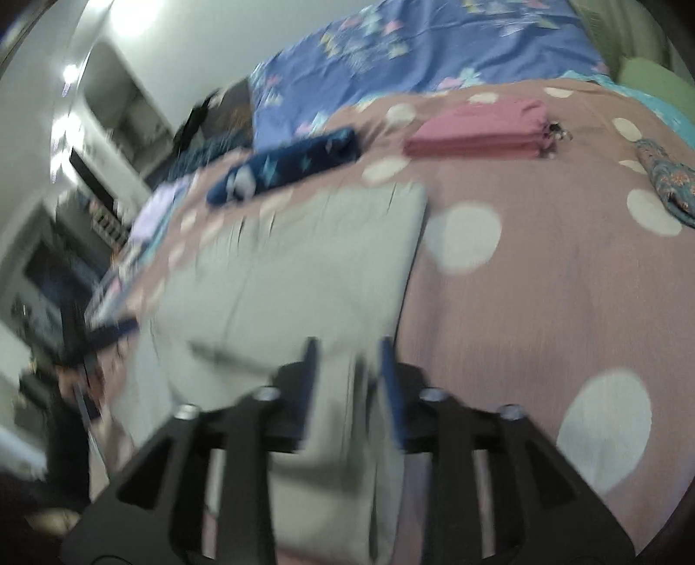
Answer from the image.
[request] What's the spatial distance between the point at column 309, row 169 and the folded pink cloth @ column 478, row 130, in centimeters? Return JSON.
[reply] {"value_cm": 32.0}
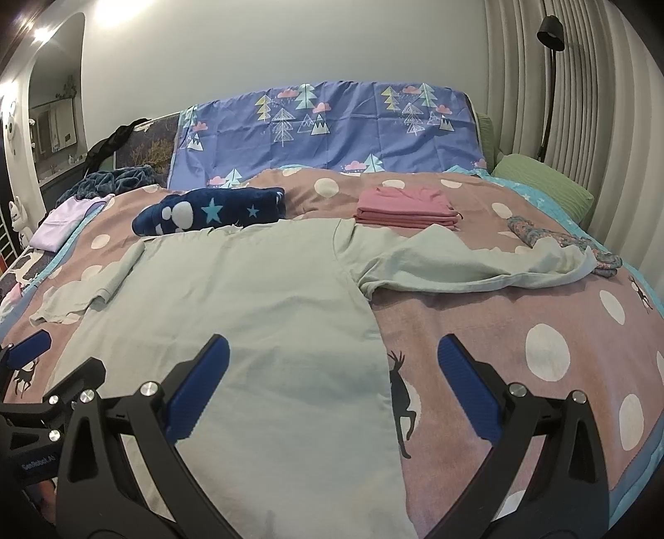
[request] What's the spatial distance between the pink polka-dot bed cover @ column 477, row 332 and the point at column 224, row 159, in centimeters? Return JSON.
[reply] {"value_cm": 115.3}
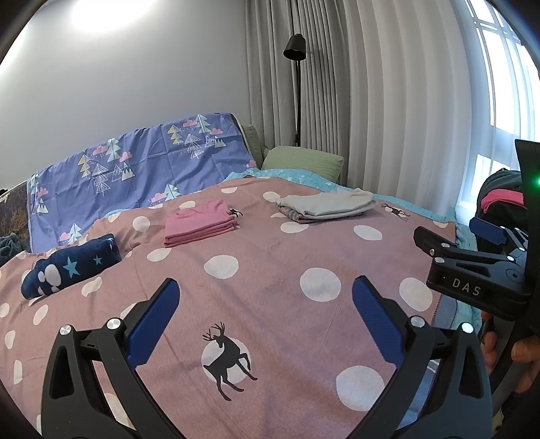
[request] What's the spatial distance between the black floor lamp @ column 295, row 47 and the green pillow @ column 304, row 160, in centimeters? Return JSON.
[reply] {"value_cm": 66.1}
